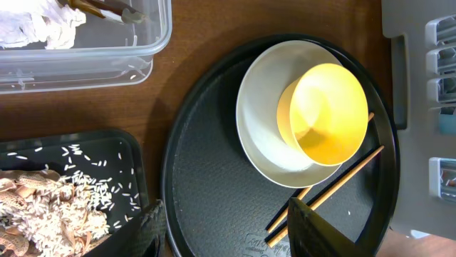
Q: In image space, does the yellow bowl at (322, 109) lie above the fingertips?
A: yes
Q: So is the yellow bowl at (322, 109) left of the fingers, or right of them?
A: right
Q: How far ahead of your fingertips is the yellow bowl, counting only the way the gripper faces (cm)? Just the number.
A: 23.2
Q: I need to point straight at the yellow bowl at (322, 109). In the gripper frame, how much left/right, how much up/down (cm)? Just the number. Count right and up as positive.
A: 13.2, -4.5
